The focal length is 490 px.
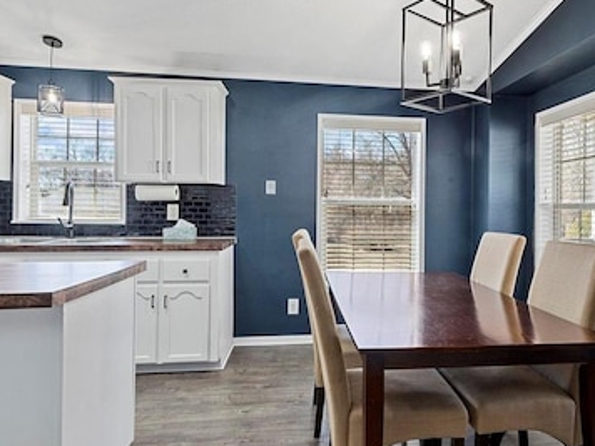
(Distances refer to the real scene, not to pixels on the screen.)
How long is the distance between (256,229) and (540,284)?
2.48 meters

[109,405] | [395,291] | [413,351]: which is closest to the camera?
[413,351]

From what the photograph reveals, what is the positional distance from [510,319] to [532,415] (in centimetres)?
33

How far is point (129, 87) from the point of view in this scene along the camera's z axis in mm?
3690

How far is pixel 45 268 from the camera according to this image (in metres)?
2.03

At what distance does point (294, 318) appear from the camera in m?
4.17

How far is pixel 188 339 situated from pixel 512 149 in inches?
112

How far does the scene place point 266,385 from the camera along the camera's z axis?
324 cm

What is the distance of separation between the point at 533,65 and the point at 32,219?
3.86 meters

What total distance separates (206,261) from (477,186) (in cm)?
232

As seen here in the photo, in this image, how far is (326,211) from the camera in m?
4.21

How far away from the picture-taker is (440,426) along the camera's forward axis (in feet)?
5.43

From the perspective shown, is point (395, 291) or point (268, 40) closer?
point (395, 291)

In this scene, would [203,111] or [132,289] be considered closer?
[132,289]

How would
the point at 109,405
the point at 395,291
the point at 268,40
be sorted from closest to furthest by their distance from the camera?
the point at 109,405
the point at 395,291
the point at 268,40

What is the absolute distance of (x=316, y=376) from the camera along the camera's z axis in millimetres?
2474

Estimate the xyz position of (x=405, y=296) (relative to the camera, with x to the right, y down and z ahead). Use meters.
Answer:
(0.52, 0.34, 2.29)

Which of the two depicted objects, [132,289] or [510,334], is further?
[132,289]

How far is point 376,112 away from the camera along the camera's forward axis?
4162mm

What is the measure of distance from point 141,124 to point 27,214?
1201mm

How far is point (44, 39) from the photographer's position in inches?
143

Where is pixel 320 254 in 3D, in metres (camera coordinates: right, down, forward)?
(0.21, 0.27, 4.24)

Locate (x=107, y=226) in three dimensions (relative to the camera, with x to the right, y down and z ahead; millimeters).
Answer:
(-1460, 18, 4098)
